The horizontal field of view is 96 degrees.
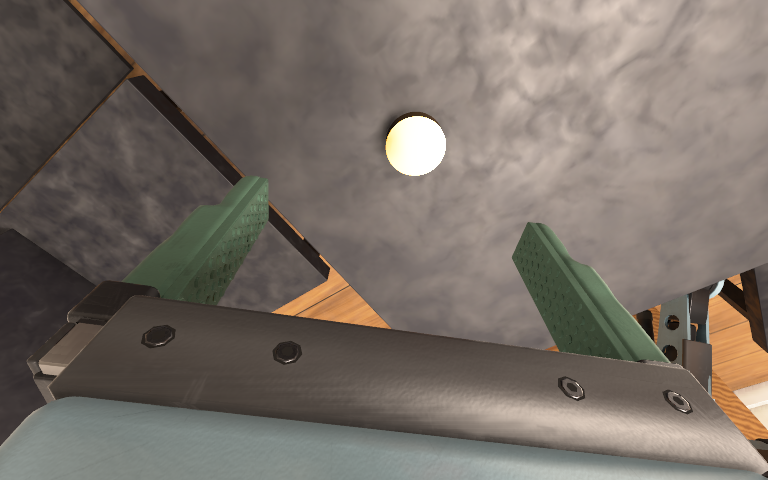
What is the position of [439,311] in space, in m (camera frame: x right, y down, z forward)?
(0.063, 0.081, 0.396)

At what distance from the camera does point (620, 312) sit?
0.106 metres

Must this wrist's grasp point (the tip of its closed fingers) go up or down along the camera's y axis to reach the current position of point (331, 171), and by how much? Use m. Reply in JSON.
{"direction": "up", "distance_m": 0.052}

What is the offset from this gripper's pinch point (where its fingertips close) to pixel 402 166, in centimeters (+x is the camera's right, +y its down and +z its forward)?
(0.9, -5.2, 13.5)

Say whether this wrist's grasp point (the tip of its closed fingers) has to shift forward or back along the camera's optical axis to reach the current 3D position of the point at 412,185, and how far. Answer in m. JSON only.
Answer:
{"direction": "forward", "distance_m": 0.161}

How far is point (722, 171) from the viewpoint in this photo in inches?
11.92

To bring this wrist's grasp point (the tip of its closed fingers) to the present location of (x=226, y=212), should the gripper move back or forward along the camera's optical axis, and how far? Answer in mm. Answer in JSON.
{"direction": "back", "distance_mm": 39}

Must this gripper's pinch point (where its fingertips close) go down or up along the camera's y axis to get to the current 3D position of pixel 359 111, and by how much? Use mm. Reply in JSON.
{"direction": "up", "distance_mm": 95}

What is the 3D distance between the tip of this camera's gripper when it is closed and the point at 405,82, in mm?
162

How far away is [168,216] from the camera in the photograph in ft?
2.171

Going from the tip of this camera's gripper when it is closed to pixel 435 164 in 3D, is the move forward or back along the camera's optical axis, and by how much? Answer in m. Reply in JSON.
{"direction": "forward", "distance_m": 0.134}

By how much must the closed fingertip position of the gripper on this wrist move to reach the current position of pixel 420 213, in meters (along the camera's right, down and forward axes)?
(0.029, -0.016, 0.177)

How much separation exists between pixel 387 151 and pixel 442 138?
0.146 ft

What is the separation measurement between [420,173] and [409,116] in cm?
4.7

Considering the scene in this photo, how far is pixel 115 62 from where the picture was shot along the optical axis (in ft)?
3.073

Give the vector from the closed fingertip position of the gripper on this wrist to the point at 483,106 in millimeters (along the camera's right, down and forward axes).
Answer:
(73, -97, 124)

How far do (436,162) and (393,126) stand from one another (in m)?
0.046

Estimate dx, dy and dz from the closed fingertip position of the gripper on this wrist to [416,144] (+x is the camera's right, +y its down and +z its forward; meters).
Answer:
(0.020, -0.067, 0.125)

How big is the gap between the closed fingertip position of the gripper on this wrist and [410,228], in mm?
187

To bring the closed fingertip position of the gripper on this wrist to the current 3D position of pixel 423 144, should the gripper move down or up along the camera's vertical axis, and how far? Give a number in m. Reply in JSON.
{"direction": "up", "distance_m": 0.067}
